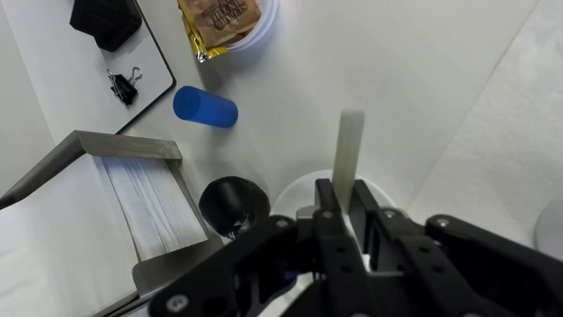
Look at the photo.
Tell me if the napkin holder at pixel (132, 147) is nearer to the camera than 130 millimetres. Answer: no
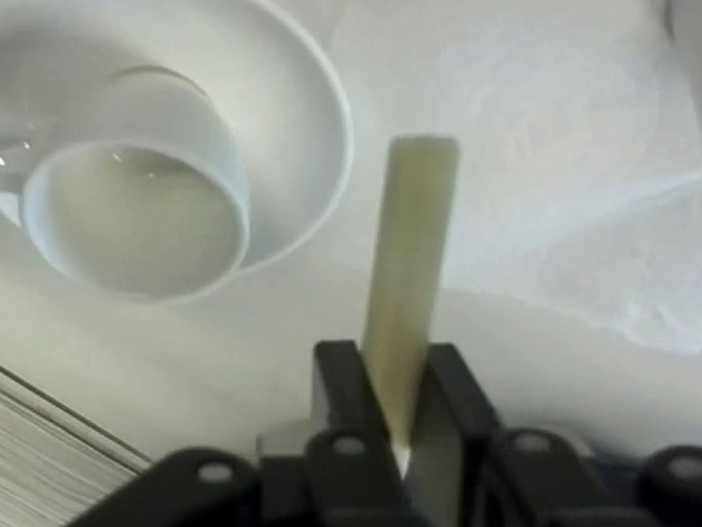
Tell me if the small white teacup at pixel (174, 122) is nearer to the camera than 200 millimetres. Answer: no
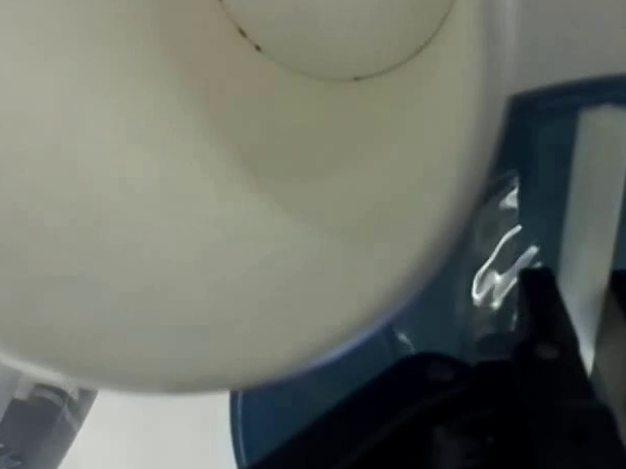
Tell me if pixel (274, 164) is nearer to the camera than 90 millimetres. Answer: no
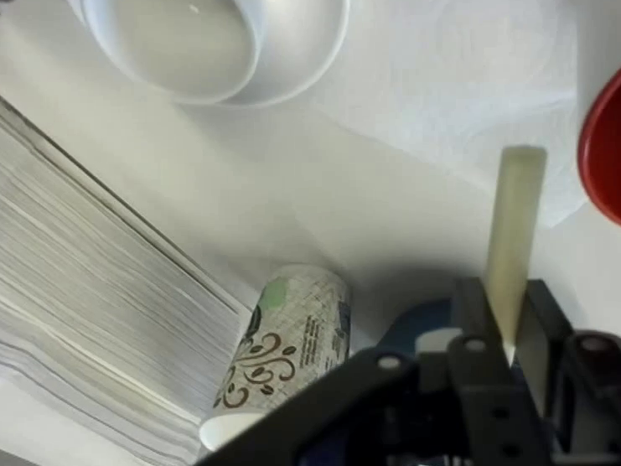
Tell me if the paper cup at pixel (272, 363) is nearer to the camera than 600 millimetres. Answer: yes
